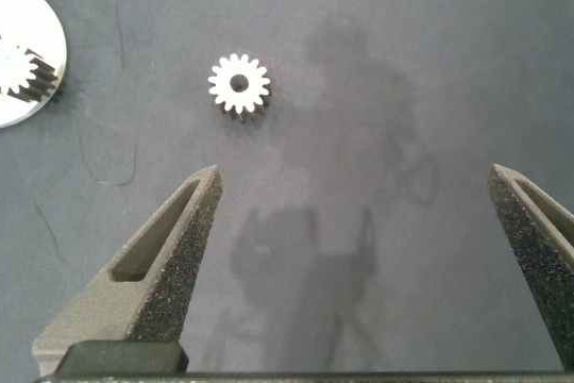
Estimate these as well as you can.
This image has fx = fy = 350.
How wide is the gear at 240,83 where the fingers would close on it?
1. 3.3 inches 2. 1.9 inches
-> 2
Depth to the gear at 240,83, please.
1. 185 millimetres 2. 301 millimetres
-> 2
